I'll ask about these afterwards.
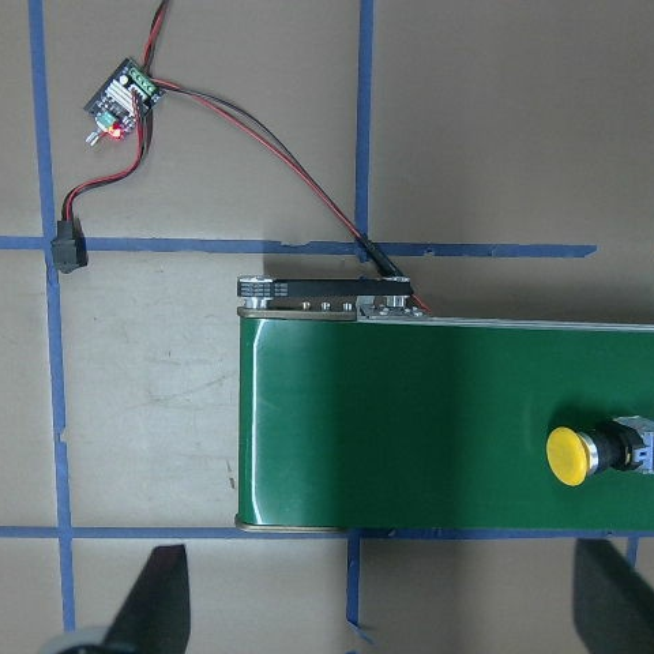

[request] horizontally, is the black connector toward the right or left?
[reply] Left.
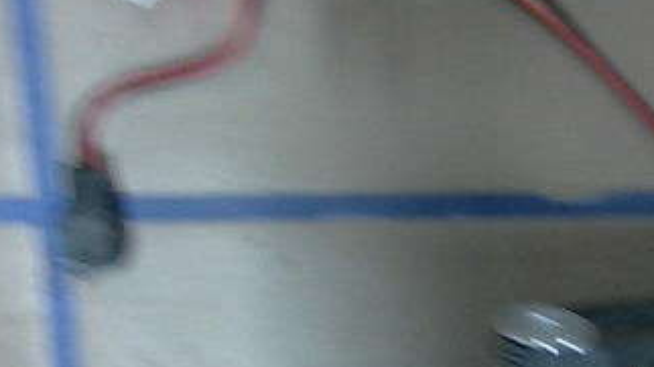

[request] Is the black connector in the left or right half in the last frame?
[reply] Left.
